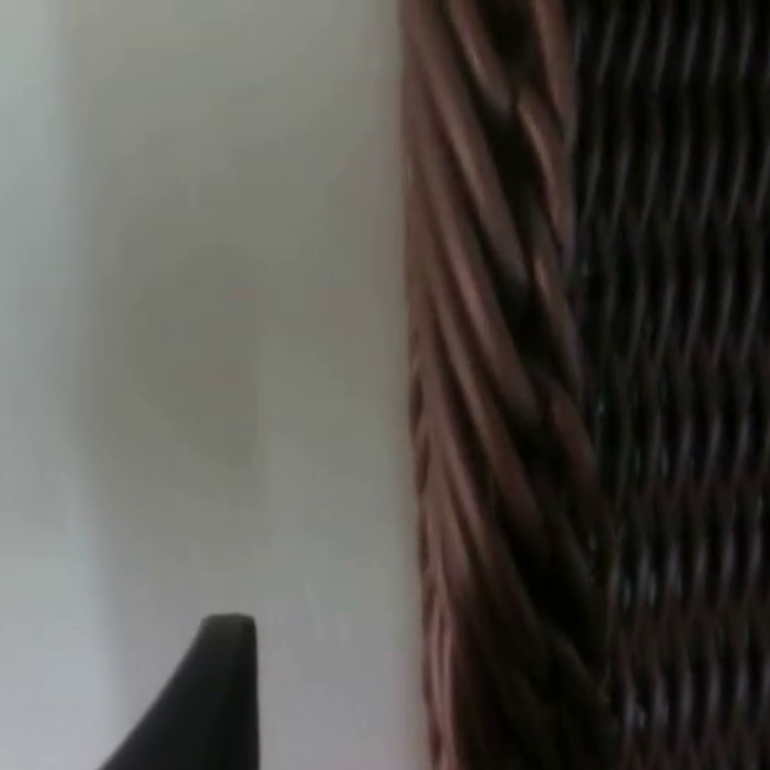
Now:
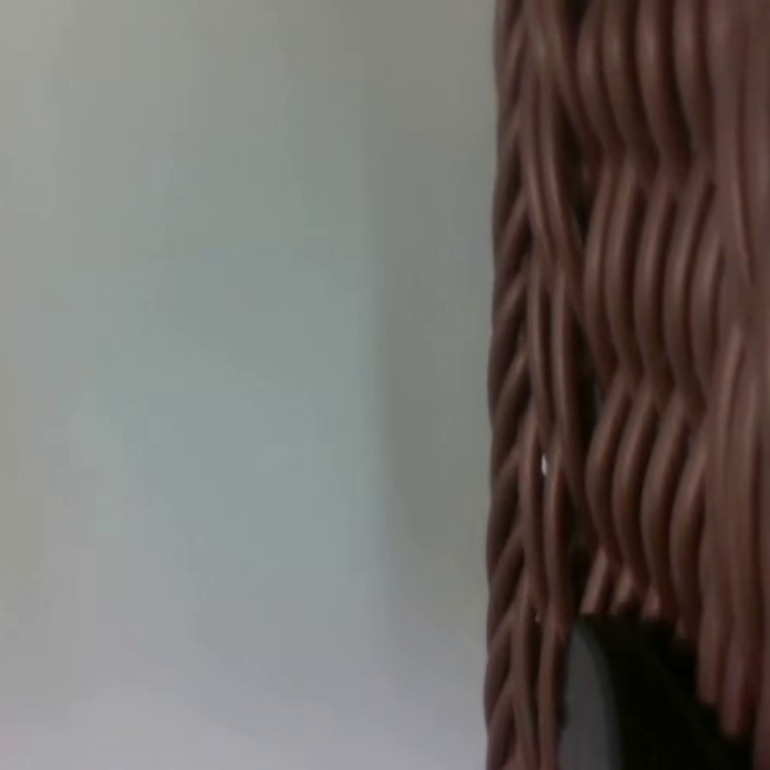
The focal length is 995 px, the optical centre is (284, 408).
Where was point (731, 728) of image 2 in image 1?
on the gripper
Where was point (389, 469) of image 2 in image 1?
out of view
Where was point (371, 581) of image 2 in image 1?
out of view
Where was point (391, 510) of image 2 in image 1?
out of view
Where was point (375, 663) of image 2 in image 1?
out of view
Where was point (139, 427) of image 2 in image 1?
out of view
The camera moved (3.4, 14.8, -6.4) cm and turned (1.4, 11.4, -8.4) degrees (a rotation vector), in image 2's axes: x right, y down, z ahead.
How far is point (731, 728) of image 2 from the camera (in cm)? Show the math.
In image 1: it moves with the camera, so can't triangulate
Estimated depth ~ 11.0 cm
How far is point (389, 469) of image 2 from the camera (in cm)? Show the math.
In image 1: out of view, so can't triangulate
Estimated depth ~ 30.3 cm
